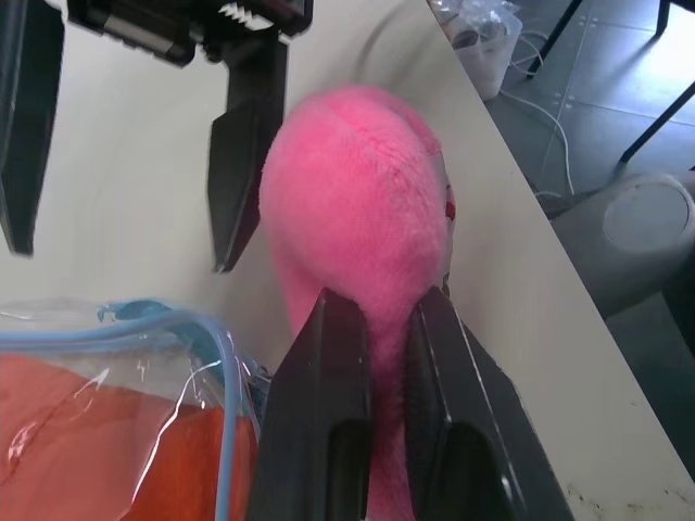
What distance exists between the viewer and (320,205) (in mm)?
76

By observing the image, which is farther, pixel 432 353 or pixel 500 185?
pixel 500 185

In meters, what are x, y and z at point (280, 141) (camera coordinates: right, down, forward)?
(-0.014, -0.025, 0.088)

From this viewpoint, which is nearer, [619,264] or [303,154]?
[303,154]

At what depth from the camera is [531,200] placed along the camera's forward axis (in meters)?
0.193

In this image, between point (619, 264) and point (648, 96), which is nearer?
point (619, 264)

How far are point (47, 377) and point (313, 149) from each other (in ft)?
0.462

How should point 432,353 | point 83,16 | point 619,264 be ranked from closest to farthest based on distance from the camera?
point 432,353 < point 83,16 < point 619,264

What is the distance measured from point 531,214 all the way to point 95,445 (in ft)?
0.622

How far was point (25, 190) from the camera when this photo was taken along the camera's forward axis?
0.106m

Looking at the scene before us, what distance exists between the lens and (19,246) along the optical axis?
0.358 feet

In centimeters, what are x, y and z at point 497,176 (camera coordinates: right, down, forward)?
(7.2, -4.1, 20.4)

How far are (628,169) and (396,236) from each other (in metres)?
1.212

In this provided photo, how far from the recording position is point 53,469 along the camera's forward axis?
13.2cm

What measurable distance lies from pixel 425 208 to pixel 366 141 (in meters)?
0.015

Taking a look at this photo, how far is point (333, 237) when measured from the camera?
0.076 m

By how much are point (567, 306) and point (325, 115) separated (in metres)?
0.129

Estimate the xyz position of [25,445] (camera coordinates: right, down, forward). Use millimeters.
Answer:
(-103, 59, 136)

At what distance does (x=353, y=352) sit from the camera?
0.214ft

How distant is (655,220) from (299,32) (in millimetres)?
290

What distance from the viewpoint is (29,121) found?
10.7 cm

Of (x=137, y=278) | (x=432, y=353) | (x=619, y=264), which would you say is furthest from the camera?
(x=619, y=264)

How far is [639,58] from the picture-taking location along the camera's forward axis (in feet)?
4.067
